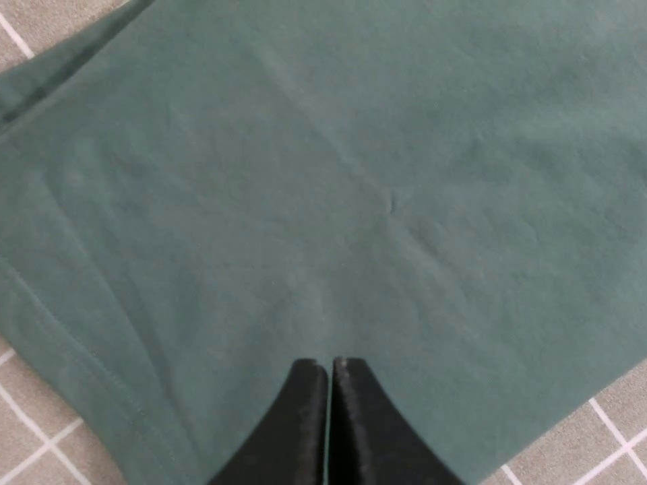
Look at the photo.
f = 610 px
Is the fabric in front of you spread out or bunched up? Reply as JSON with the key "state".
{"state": "spread out"}

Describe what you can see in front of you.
A dark green cloth with a few soft creases is spread over a beige-brown surface marked with pale lines like tile joints. Two dark gripper fingers reach in from the bottom edge, close together, and nothing is resting on the cloth.

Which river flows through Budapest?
The Danube

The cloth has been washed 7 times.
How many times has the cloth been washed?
7 times

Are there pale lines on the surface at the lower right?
Yes, there are.

How far off is the flat green cloth @ 389,169 from whoever took this picture?
roughly 246 mm

What is the direct line distance between the point at 599,138 and the flat green cloth @ 389,169?
roughly 87 mm

Give me the direct distance from the point at 605,254 to the point at 32,460.
roughly 254 mm

